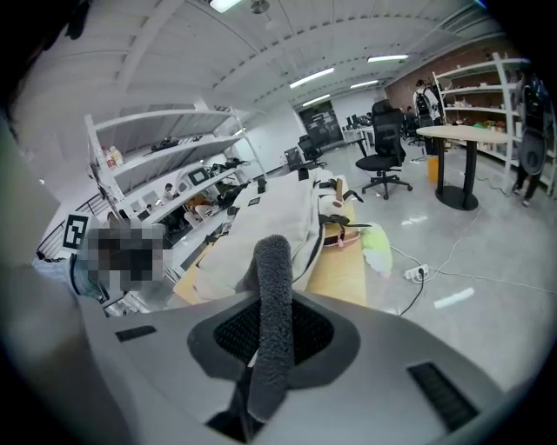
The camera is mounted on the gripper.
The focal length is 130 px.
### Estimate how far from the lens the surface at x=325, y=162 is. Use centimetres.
388.0

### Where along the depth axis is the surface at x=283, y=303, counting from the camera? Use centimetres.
7.8

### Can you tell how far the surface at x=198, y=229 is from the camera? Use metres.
1.323

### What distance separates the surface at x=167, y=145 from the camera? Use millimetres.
830

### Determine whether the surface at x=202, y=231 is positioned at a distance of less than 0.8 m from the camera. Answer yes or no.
No.

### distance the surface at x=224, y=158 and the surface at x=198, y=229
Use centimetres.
157.4

